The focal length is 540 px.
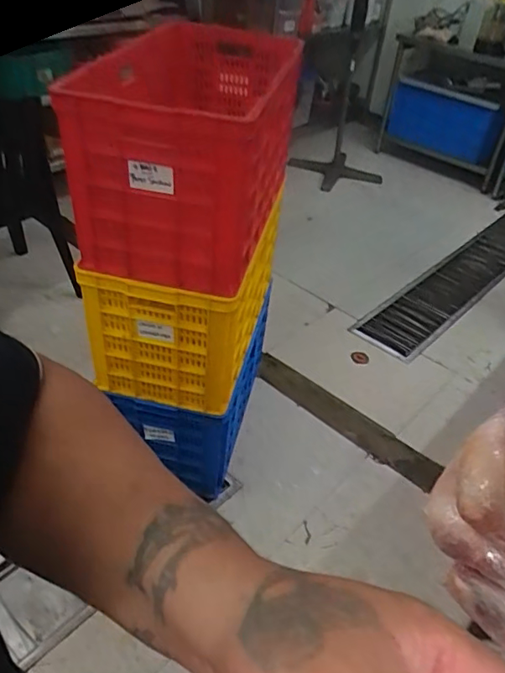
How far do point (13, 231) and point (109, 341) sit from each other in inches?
40.99

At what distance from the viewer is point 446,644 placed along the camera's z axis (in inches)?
8.00

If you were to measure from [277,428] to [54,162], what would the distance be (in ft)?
4.200

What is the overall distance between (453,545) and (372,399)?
66.24 inches

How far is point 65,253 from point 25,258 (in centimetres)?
15.0

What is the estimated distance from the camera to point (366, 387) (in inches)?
83.38

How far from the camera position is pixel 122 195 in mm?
983

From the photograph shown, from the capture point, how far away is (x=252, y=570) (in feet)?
0.742

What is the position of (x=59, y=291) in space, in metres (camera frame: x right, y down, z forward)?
(-0.748, -0.174, 2.095)

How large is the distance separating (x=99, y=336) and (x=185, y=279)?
0.304 m

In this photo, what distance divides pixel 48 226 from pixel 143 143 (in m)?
1.435

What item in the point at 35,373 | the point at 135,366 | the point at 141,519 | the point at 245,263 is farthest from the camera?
the point at 135,366

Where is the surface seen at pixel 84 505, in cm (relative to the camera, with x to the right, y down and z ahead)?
(-8.6, 8.7, 27.8)

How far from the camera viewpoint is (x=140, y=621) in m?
0.256

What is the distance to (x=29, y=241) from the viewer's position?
2.078m

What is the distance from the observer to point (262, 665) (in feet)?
0.620

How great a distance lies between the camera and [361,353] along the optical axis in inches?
86.39

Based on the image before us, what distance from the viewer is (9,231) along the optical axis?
6.587 feet

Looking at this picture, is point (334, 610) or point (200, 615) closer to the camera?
point (334, 610)

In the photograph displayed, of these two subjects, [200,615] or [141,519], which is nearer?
[200,615]

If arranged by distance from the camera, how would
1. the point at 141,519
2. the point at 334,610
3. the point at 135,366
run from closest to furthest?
the point at 334,610 → the point at 141,519 → the point at 135,366

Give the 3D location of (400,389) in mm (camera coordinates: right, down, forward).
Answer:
(585, 210, 2140)

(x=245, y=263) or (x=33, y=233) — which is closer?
(x=245, y=263)
